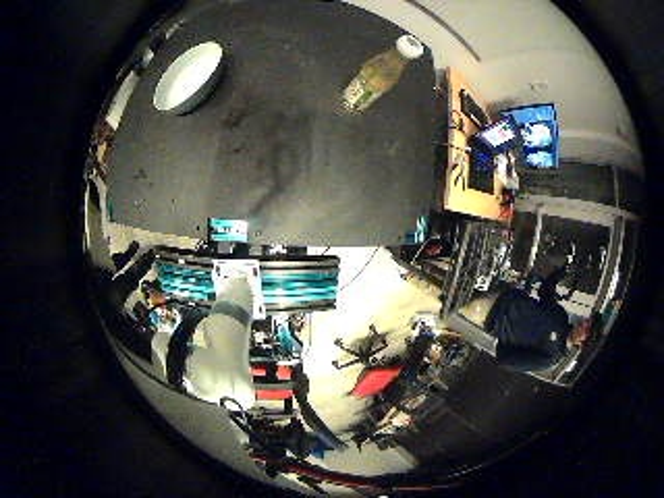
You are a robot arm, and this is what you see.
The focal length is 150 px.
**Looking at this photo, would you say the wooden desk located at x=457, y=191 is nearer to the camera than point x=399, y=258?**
Yep

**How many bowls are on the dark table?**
One

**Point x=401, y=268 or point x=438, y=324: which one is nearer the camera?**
Point x=401, y=268

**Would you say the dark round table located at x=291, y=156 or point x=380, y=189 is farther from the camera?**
Point x=380, y=189

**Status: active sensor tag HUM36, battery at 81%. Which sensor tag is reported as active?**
HUM36

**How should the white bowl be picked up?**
Grip it gently by the rim

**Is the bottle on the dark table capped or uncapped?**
Capped

